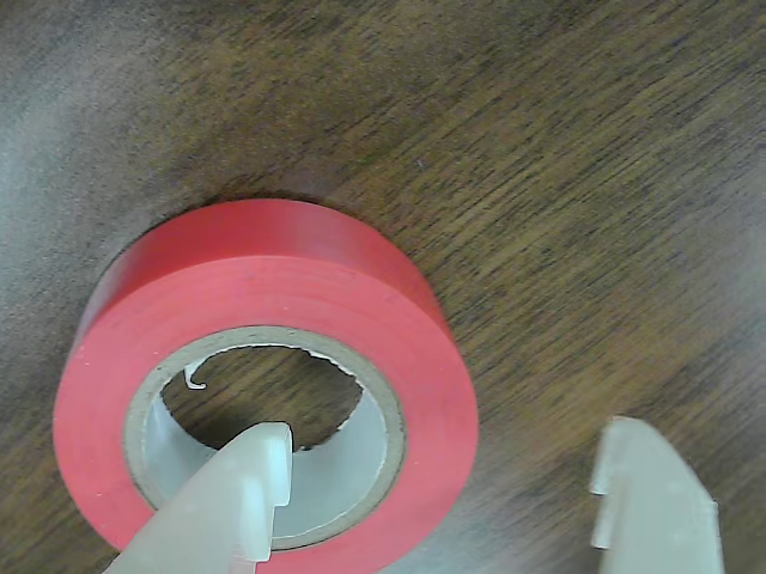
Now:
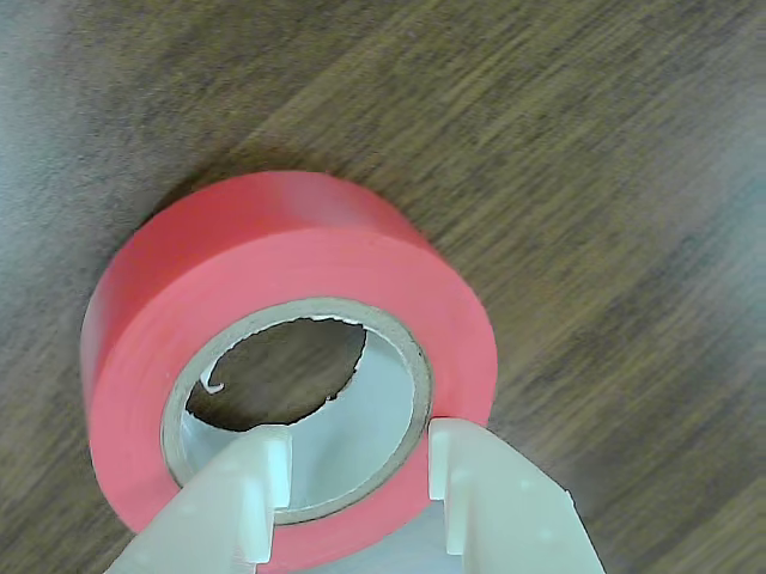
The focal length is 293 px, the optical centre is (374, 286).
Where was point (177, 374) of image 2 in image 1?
moved
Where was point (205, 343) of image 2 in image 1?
moved
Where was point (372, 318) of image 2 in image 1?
moved
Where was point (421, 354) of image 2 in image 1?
moved
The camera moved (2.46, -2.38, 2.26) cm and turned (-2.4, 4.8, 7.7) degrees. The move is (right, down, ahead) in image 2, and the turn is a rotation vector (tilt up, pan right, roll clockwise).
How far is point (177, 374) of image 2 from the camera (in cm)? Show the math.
Match in image 1: it moved, so can't triangulate
Depth by eye ≈ 8.4 cm
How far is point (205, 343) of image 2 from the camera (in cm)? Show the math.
Match in image 1: it moved, so can't triangulate
Depth by eye ≈ 8.3 cm
